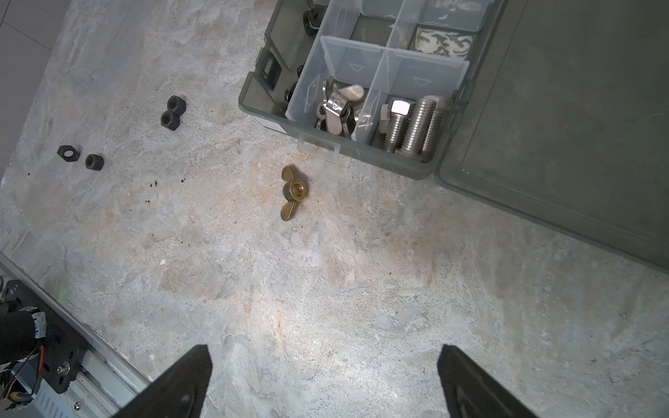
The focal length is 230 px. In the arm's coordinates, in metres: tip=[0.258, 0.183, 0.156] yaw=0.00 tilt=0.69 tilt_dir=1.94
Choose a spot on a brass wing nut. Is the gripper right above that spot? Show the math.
Brass wing nut: pixel (293, 187)
Spot straight below the gripper: (364, 301)
Gap right in the image ≈ -0.067 m
Gap up in the image ≈ 0.109 m
Image right, in the arm's axes = (cos(yaw), sin(yaw)) = (cos(0.00), sin(0.00)) = (1.000, 0.000)
Image up, in the arm's axes = (-sin(yaw), cos(yaw)) = (0.000, 1.000)
Move = gap right * image right + gap up * image up = -0.067 * (1.000, 0.000) + 0.109 * (0.000, 1.000) = (-0.067, 0.109) m
New position = tip + move = (0.258, 0.183) + (-0.067, 0.109) = (0.191, 0.292) m
Distance to move = sqrt((-0.067)^2 + 0.109^2) = 0.128 m
Lined up (within 0.02 m)? 0.128 >= 0.02, so no
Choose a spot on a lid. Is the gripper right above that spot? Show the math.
Lid: pixel (558, 150)
Spot straight below the gripper: (364, 301)
Gap right in the image ≈ 0.171 m
Gap up in the image ≈ 0.123 m
Image right, in the arm's axes = (cos(yaw), sin(yaw)) = (cos(0.00), sin(0.00)) = (1.000, 0.000)
Image up, in the arm's axes = (-sin(yaw), cos(yaw)) = (0.000, 1.000)
Move = gap right * image right + gap up * image up = 0.171 * (1.000, 0.000) + 0.123 * (0.000, 1.000) = (0.171, 0.123) m
New position = tip + move = (0.258, 0.183) + (0.171, 0.123) = (0.429, 0.306) m
Distance to move = sqrt(0.171^2 + 0.123^2) = 0.211 m
Lined up (within 0.02 m)? 0.211 >= 0.02, so no
